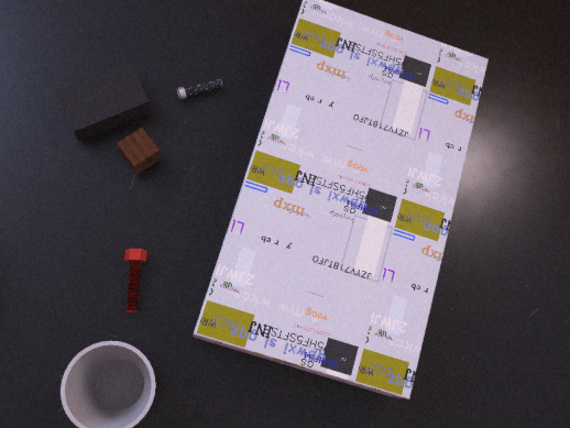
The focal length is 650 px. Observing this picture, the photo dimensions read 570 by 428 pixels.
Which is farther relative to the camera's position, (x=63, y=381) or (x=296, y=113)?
(x=296, y=113)

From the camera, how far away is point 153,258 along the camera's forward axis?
56.9cm

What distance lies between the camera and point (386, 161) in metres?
0.559

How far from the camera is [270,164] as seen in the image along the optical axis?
0.544 meters

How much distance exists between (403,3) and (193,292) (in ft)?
1.179

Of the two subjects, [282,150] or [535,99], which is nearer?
[282,150]

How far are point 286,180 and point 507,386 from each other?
0.277 meters

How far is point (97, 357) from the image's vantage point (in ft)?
1.649

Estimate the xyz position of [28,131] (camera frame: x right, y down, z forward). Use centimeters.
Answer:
(-22.7, -7.3, 57.9)

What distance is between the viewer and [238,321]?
20.15 inches

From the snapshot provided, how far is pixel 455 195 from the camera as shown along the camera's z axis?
22.09 inches

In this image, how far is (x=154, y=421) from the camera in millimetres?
540

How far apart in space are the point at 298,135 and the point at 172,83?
0.460ft

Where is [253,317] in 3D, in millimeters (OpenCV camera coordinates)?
(-25, 82, 514)

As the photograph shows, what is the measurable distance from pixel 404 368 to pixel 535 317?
0.541 feet

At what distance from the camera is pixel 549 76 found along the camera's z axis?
2.185ft

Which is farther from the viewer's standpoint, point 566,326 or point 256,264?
point 566,326
